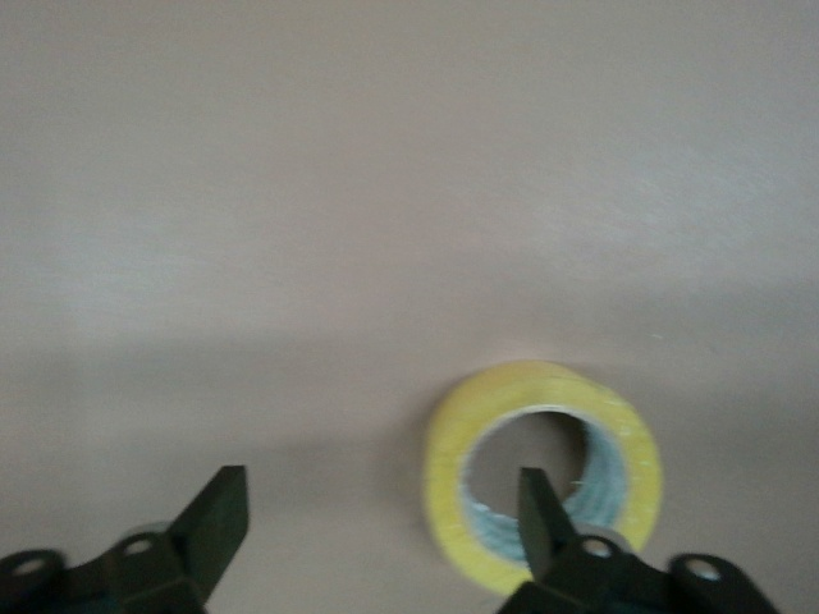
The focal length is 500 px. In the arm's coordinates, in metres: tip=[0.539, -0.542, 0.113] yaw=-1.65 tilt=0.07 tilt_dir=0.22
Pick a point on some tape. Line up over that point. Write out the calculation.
Tape: pixel (445, 471)
Spot straight below the gripper: (399, 419)
Offset right in the picture ≈ 0.023 m
Offset up in the picture ≈ -0.012 m
Picture right, in the arm's axes = (cos(yaw), sin(yaw)) = (cos(-1.65), sin(-1.65)) = (-0.079, -0.997)
Picture up, in the arm's axes = (-sin(yaw), cos(yaw)) = (0.997, -0.079)
Move = offset right · picture right + offset up · picture up = 0.023 · (-0.079, -0.997) + (-0.012) · (0.997, -0.079) = (-0.014, -0.022) m
Target = tip + move = (0.539, -0.542) + (-0.014, -0.022) = (0.525, -0.564) m
Length of the move = √((-0.014)² + (-0.022)²) = 0.026 m
Already lined up (within 0.02 m)? 0.026 ≥ 0.02, so no
